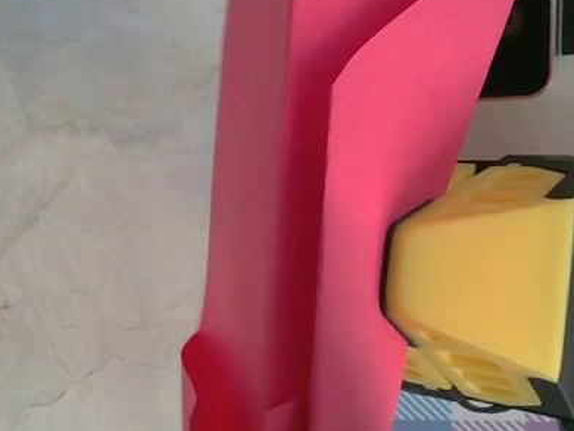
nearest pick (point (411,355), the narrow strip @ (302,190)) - The narrow strip @ (302,190)
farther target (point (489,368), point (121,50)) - Point (121,50)
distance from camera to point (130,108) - 35 cm
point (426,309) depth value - 9 cm
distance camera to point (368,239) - 9 cm
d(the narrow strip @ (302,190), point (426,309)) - 3 cm
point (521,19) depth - 16 cm
